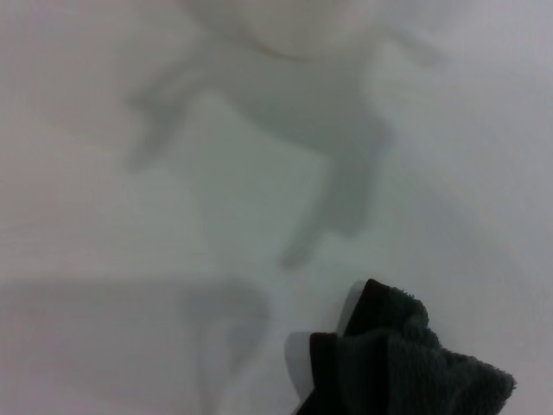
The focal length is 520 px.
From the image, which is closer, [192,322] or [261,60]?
[192,322]

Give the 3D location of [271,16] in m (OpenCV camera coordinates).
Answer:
(0.000, -0.091, 0.250)

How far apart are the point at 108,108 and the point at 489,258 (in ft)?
0.57

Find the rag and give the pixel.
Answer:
[406,363]

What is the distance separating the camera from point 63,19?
236 millimetres

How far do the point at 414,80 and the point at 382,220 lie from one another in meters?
0.07

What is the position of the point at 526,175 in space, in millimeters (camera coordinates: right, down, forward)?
(116, -15, 241)

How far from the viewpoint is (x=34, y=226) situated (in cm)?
20.5

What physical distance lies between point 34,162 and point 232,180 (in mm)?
79

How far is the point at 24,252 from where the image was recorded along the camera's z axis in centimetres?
20.1

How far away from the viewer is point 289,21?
25.0 cm

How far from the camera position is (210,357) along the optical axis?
198 millimetres

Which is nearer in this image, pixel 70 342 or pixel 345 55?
pixel 70 342

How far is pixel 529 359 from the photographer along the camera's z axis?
213 mm

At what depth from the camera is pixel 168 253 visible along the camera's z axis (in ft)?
0.68

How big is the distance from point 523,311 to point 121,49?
20.5 cm

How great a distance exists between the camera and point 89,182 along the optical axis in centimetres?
21.3
